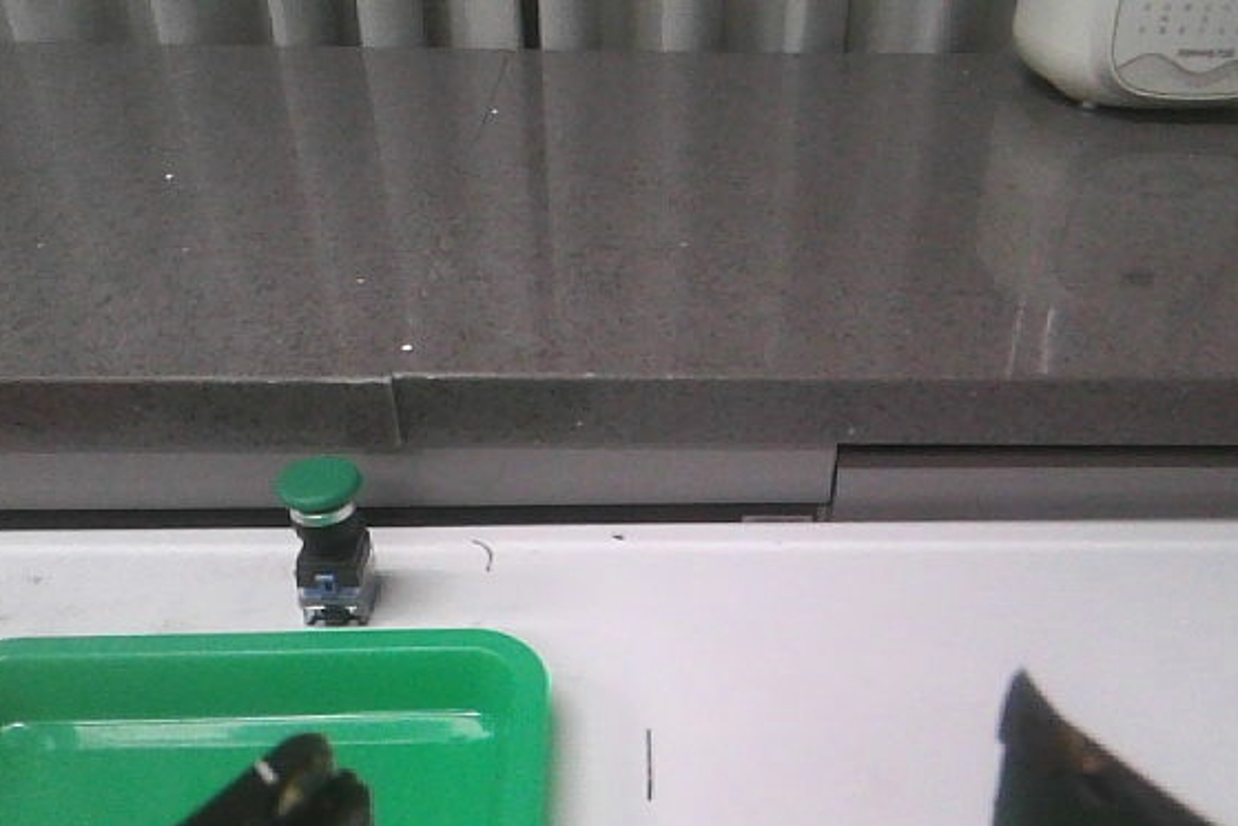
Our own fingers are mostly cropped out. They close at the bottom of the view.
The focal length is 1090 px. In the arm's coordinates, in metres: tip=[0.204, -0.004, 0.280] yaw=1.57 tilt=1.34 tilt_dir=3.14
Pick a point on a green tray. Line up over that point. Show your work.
Green tray: at (89, 742)
Where the gripper would land: below the picture
Error right in the picture ≈ -0.246 m
Error up in the picture ≈ 0.250 m
Picture right, in the arm's axes = (cos(yaw), sin(yaw)) = (cos(1.57), sin(1.57)) = (0.001, 1.000)
Picture up, in the arm's axes = (-sin(yaw), cos(yaw)) = (-1.000, 0.001)
Move = error right * picture right + error up * picture up = -0.246 * (0.001, 1.000) + 0.250 * (-1.000, 0.001) = (-0.250, -0.246) m
Target = tip + move = (0.204, -0.004) + (-0.250, -0.246) = (-0.046, -0.250) m
Length of the move = sqrt((-0.250)^2 + (-0.246)^2) = 0.351 m
Already lined up (within 0.02 m)? 0.351 >= 0.02, so no
